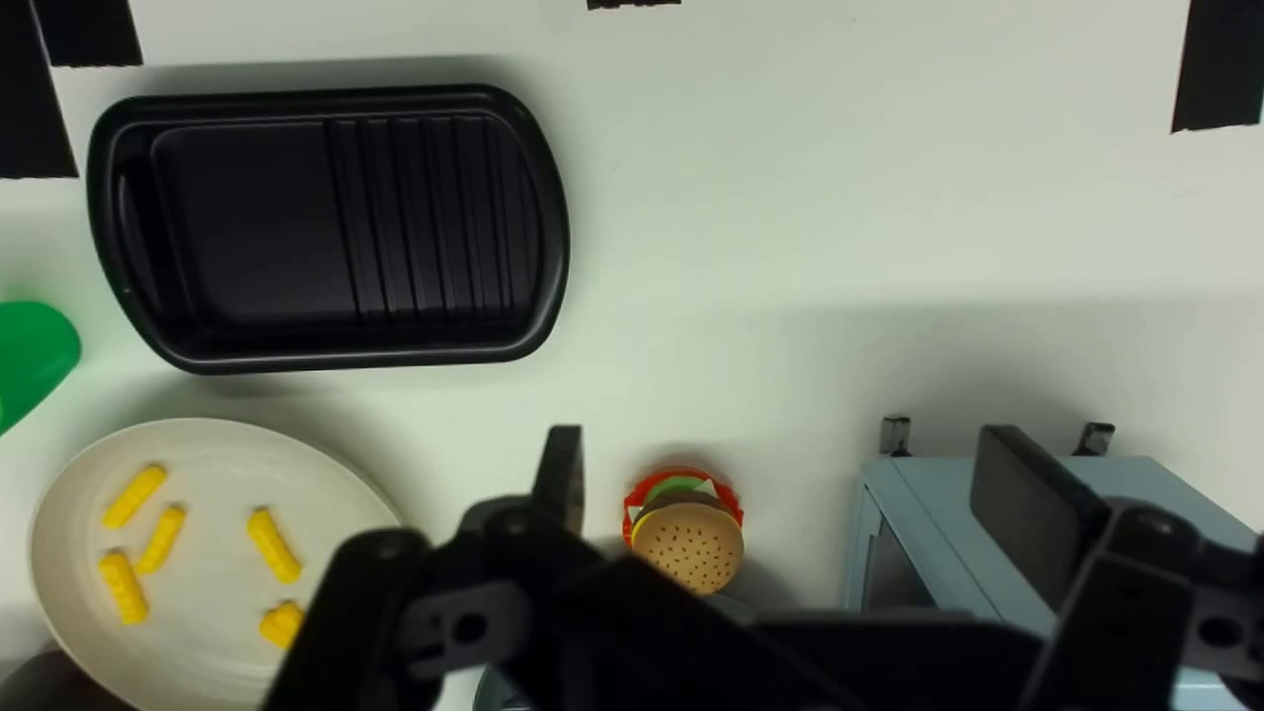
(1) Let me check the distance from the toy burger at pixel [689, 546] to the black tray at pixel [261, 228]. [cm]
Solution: About 31.1 centimeters
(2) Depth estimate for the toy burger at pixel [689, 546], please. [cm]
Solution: About 43.2 centimeters
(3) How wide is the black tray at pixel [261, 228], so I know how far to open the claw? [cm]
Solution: About 15.5 centimeters
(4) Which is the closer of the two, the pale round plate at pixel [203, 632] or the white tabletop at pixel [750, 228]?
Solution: The white tabletop
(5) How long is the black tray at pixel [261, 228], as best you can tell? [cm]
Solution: About 25.6 centimeters
